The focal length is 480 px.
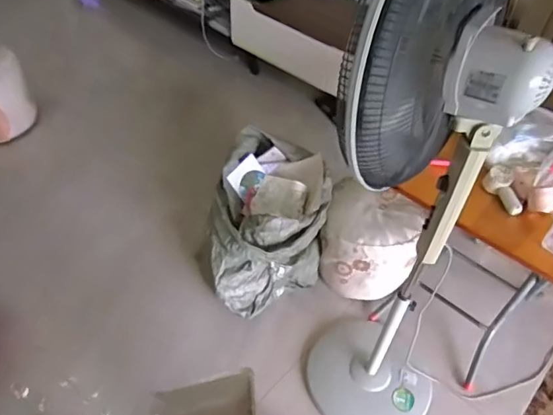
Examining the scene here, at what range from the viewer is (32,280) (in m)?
2.37

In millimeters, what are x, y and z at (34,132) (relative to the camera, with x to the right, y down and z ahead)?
(-1211, -370, 2396)

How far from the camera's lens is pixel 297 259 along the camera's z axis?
1.69 metres

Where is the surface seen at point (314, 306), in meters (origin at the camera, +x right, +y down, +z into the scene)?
(0.136, 0.355, 1.698)

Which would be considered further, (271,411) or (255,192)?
(255,192)

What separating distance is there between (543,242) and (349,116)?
0.76m

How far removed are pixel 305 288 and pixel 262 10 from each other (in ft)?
5.27

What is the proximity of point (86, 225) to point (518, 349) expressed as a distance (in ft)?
6.90

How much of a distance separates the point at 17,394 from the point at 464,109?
59.93 inches

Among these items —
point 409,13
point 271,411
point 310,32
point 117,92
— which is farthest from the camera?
point 310,32

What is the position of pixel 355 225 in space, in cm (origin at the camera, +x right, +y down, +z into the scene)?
(25.8, 6.3, 158.2)

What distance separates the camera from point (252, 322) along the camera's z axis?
1642 millimetres

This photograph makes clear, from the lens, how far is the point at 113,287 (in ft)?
5.70

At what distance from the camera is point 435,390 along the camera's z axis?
1552mm

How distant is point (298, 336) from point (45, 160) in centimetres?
165.3

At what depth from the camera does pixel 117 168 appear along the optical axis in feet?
8.43

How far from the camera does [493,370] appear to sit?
1.61 meters

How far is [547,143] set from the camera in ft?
4.30

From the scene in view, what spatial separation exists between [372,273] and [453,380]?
1.457ft

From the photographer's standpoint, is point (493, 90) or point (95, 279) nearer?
point (493, 90)

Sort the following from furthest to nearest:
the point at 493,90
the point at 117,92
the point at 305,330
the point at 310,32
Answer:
the point at 310,32 > the point at 117,92 > the point at 305,330 > the point at 493,90

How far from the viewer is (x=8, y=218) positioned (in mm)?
2377

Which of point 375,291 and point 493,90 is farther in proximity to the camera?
point 375,291
